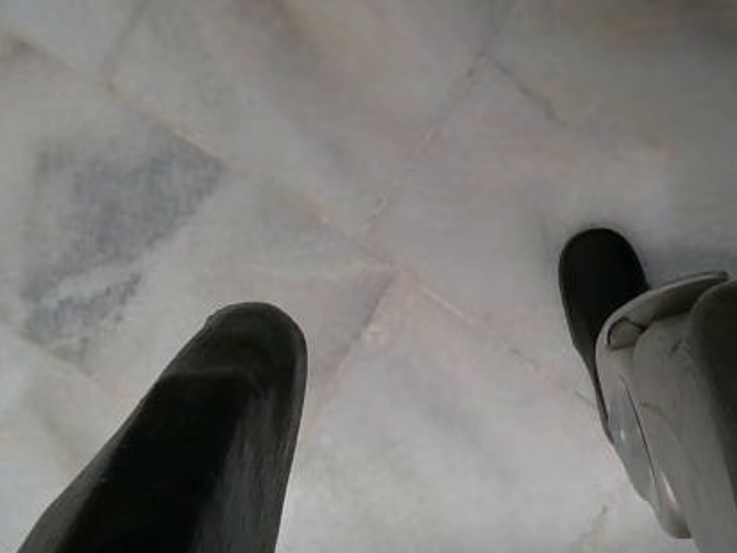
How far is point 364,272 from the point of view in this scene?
2.123ft

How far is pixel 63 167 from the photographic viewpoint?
0.70 meters

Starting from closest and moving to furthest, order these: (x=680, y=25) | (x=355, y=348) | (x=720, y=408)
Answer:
(x=720, y=408)
(x=680, y=25)
(x=355, y=348)

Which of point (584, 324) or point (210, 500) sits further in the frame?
point (584, 324)

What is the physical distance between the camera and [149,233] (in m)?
0.69

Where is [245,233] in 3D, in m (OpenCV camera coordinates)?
(-0.108, -0.037, 0.669)

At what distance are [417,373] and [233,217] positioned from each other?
0.21 m

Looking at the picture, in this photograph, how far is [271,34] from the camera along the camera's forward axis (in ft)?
2.13

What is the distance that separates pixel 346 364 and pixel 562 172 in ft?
0.83

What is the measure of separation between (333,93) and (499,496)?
1.258 ft

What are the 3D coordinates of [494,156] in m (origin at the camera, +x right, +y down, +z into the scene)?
(0.107, -0.101, 0.613)

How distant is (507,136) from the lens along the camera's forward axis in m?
0.61

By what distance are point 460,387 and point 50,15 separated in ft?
1.63

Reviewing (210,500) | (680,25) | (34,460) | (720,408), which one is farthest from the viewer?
(34,460)

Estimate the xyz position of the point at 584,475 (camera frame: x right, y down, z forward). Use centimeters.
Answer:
(18.9, 17.5, 61.8)

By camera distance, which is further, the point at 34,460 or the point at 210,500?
the point at 34,460

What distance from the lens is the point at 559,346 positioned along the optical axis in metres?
0.61

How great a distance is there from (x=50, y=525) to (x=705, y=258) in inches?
23.66

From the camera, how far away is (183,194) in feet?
2.23

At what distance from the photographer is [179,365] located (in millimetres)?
81

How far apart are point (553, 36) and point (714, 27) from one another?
129mm

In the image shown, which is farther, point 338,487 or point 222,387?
point 338,487

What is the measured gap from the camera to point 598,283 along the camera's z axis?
1.854 ft
